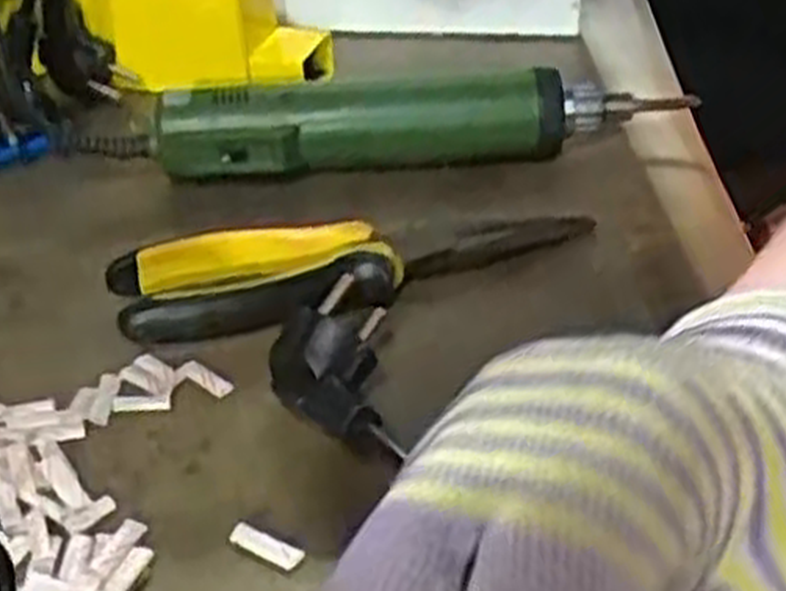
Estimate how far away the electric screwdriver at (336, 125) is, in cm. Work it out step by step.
Opposite edges: (50, 142), (700, 104)
True size parallel to the image plane: about 30.0 cm
Size in the image = sqrt((700 - 50)^2 + (142 - 104)^2) = 651 px
Focal length: about 1100 px
Distance = focal length * true size / size in the image = 1100 * 30.0 / 651 = 50.7 cm
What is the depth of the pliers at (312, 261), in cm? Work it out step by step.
Opposite edges: (119, 312), (596, 222)
True size parallel to the image plane: about 19.1 cm
Size in the image = sqrt((596 - 119)^2 + (312 - 222)^2) = 485 px
Distance = focal length * true size / size in the image = 1100 * 19.1 / 485 = 43.3 cm
